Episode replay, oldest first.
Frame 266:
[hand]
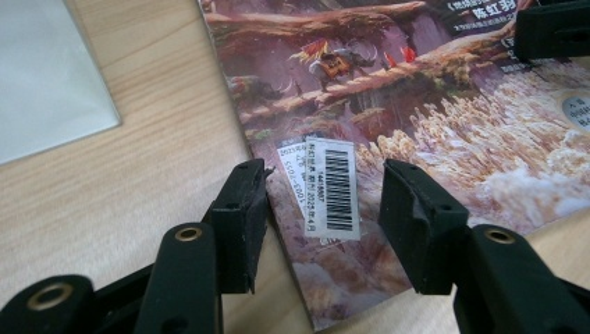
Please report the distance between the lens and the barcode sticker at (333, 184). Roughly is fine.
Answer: 4 in
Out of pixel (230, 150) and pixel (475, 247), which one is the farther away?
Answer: pixel (230, 150)
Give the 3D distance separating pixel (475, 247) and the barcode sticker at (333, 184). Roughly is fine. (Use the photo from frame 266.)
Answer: 2 in
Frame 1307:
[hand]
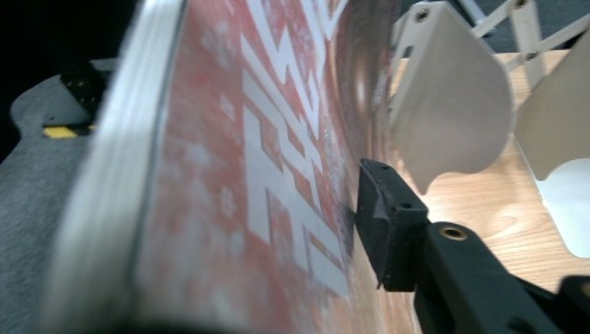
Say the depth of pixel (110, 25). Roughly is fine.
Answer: 44 in
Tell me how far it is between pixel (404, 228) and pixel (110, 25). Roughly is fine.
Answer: 54 in
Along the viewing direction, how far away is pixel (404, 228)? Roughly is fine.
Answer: 3 in
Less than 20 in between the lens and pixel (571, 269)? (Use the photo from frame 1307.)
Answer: yes
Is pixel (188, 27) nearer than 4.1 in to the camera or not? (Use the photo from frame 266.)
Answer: no
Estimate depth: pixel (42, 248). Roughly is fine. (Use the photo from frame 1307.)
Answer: 35 in
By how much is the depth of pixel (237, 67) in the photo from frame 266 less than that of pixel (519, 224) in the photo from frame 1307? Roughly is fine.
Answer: 6 in
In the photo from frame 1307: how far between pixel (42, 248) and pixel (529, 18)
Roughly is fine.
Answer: 47 in
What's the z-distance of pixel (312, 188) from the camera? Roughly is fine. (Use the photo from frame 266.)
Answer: 4 in
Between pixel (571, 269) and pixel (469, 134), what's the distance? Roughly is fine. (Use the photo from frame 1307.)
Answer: 7 in
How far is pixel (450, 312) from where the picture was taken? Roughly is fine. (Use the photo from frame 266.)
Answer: 4 in
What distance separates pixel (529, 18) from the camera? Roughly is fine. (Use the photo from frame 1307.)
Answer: 9 in
